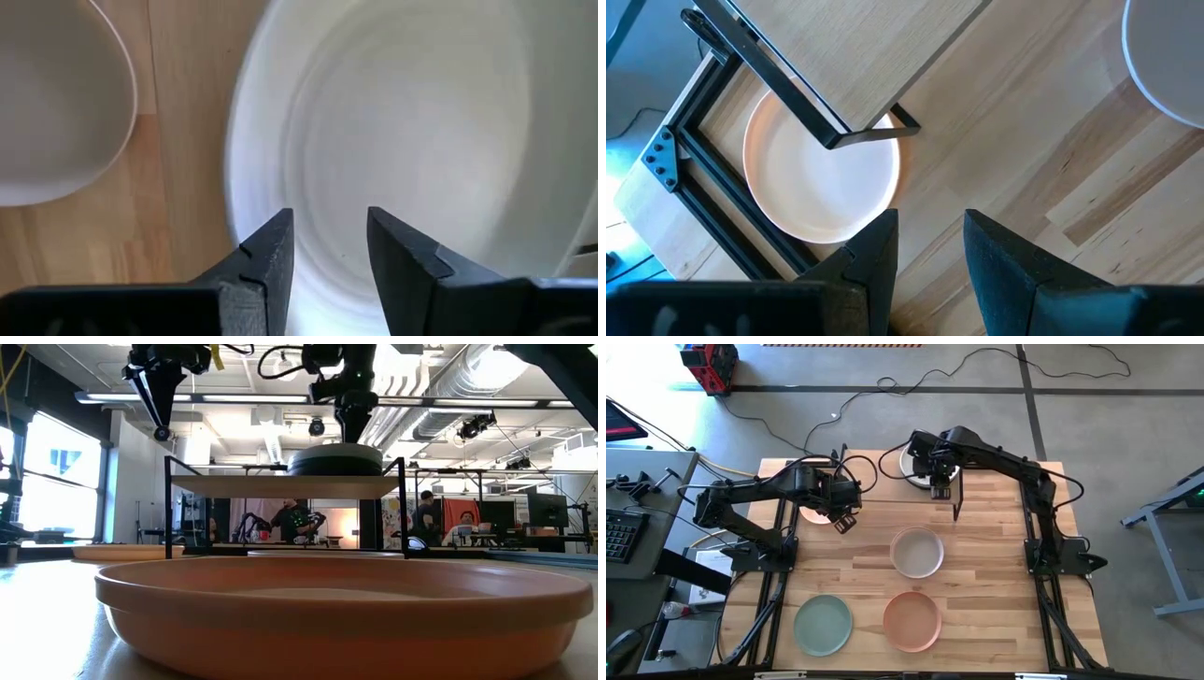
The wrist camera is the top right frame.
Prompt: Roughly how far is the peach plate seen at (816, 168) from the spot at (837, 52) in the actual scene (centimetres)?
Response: 19.3 centimetres

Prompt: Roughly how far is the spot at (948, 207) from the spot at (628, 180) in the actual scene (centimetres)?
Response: 44.4 centimetres

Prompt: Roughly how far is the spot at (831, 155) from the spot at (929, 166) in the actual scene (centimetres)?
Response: 11.3 centimetres

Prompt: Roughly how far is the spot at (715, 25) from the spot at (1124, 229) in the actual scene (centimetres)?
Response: 35.6 centimetres

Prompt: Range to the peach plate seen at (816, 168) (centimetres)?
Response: 35.0 centimetres

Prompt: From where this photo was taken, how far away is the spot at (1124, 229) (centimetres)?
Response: 28.3 centimetres

